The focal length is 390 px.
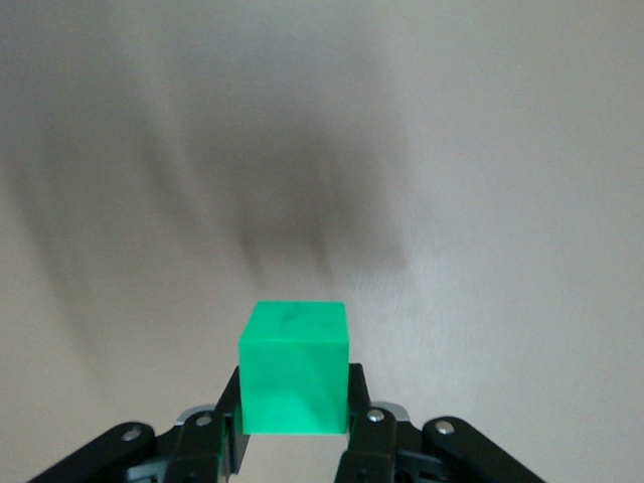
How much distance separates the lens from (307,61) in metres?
0.227

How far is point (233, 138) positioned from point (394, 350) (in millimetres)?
165

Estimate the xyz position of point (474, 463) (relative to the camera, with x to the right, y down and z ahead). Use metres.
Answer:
(0.036, 0.053, 0.093)

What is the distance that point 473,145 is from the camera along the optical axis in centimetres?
22.5

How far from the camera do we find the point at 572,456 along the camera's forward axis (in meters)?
0.245

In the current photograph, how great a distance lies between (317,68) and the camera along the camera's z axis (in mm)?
227

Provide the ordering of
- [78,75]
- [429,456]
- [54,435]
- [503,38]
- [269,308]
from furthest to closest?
1. [54,435]
2. [78,75]
3. [503,38]
4. [269,308]
5. [429,456]

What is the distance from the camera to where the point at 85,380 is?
10.51 inches

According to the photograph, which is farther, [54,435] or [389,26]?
[54,435]

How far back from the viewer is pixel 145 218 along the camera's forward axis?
9.76 inches

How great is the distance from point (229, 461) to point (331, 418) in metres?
0.035

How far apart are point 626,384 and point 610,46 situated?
0.198 meters

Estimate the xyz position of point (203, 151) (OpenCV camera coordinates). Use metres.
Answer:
(-0.074, -0.056, 0.239)

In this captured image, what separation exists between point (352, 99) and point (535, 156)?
0.364 ft

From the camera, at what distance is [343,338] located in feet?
0.408

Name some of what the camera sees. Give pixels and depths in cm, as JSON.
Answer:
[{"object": "green cube", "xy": [294, 366], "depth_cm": 12.3}]

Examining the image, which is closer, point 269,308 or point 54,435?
point 269,308

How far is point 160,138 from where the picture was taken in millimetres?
240
